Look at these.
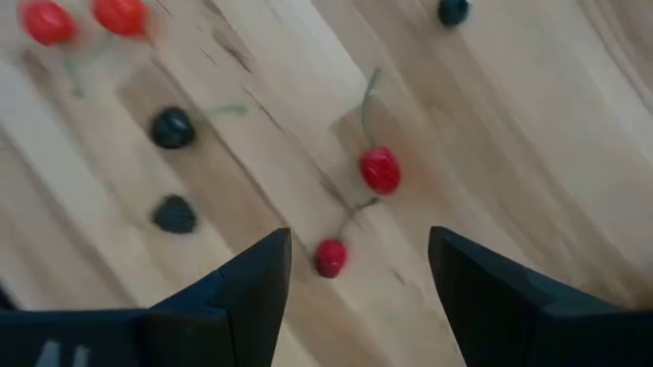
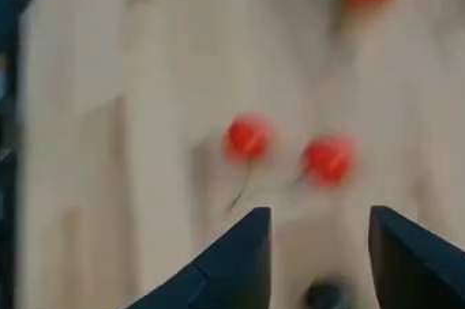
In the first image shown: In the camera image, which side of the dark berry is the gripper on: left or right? Right
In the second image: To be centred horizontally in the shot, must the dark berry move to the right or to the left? Left
